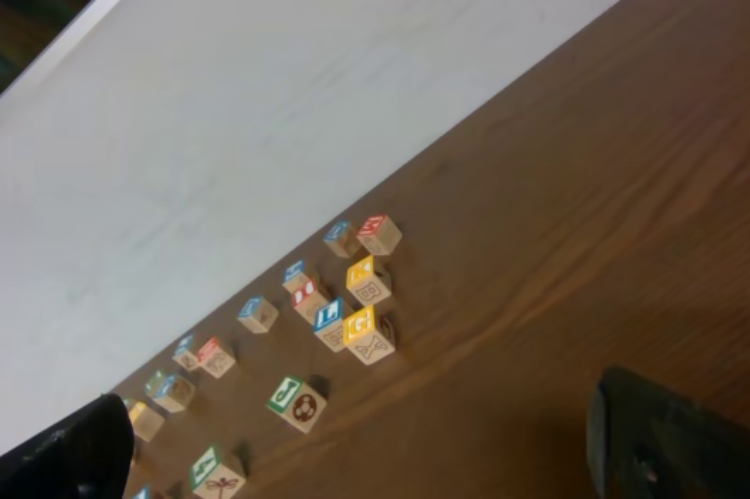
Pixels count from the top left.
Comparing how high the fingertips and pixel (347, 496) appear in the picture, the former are higher.
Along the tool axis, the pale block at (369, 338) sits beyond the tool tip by 225 millimetres.
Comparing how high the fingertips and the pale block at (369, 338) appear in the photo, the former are lower.
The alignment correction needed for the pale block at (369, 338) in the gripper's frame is 15 millimetres right and 136 millimetres down.
